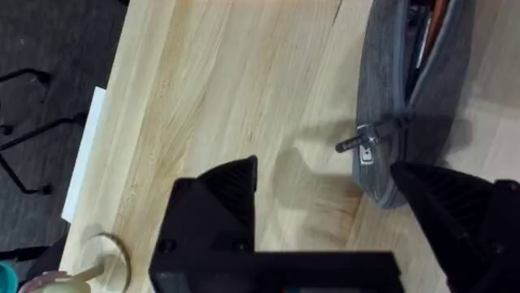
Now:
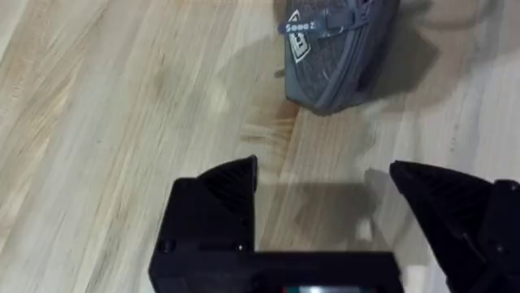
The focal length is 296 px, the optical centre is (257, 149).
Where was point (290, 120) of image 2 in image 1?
[355, 199]
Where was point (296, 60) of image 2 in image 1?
[363, 162]
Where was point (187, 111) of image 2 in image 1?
[270, 183]
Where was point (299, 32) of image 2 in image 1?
[363, 144]
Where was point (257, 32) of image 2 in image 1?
[330, 116]
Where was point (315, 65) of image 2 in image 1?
[376, 175]
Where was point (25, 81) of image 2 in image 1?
[156, 148]
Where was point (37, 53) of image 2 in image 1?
[162, 126]
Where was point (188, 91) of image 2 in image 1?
[271, 166]
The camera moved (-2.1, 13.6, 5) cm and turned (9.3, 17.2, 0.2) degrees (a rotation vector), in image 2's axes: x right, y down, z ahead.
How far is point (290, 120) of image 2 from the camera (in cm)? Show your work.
Same point in image 1: (355, 199)
Lens distortion: small
Corrected for the turn = (355, 199) rotated by (-9.3, -17.2, -0.2) degrees = (265, 246)
Disparity in y = 246 - 120 = 126 px
Pixels from centre = 246 - 149 = 97 px
Depth = (focal length × move down - pixels from centre × move ahead) / disparity = (296 × 13.6 - 97 × 5) / 126 = (4025.6 - 485) / 126 = 3540.6 / 126 = 28.1 cm
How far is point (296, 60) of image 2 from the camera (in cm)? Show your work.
Same point in image 1: (363, 162)
Lens distortion: small
Corrected for the turn = (363, 162) rotated by (-9.3, -17.2, -0.2) degrees = (271, 209)
Disparity in y = 209 - 60 = 149 px
Pixels from centre = 209 - 149 = 60 px
Depth = (focal length × move down - pixels from centre × move ahead) / disparity = (296 × 13.6 - 60 × 5) / 149 = (4025.6 - 300) / 149 = 3725.6 / 149 = 25.0 cm
